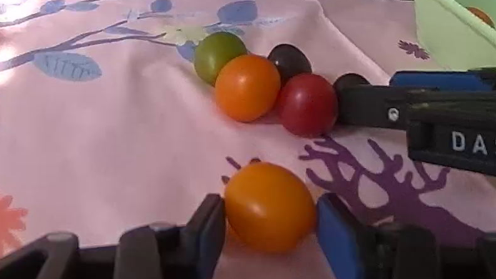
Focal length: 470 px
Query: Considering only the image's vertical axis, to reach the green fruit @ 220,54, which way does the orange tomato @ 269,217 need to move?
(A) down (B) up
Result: B
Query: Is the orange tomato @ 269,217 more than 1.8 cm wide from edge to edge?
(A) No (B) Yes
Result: B
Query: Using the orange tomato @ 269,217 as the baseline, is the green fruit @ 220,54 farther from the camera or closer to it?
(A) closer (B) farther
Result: B
